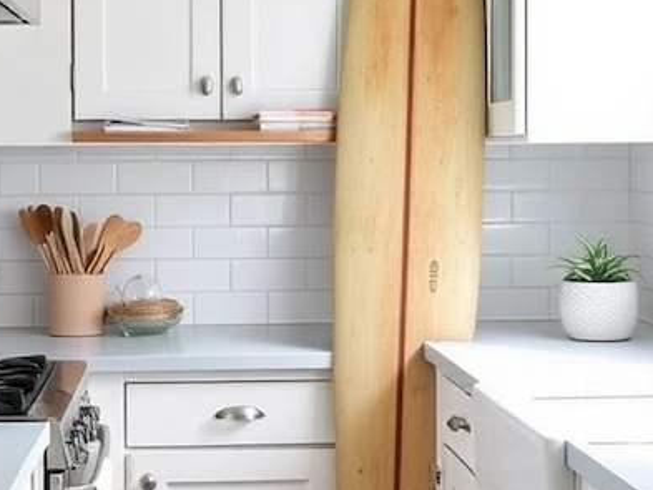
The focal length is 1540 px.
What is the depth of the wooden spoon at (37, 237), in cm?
406.6
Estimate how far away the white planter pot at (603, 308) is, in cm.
376.4
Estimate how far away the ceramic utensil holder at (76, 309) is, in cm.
399.6
